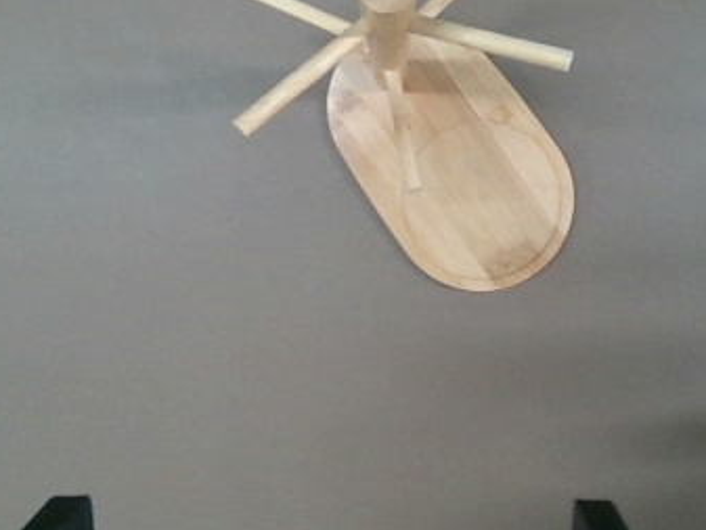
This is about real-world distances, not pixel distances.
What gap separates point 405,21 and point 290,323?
1.048 feet

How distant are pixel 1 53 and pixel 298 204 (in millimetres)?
252

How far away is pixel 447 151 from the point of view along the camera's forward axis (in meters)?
0.604

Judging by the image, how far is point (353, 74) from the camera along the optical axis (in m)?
0.600

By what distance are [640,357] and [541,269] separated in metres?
0.104

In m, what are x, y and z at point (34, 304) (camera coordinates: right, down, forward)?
(-0.245, 0.030, 0.636)

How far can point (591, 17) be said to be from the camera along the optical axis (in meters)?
0.599

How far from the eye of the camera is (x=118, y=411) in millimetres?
642

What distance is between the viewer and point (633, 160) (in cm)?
60.8

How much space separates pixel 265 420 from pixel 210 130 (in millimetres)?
227

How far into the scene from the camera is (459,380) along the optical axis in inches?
24.81

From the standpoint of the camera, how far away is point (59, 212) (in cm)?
62.8

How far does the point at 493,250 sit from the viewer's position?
610mm

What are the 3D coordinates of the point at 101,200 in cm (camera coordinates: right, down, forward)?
(-19.2, -5.0, 62.6)

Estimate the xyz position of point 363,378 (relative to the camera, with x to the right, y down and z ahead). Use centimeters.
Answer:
(0.9, 8.7, 63.3)

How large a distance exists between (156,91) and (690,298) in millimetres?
438

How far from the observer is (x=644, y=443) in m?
0.630

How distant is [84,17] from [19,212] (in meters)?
0.156
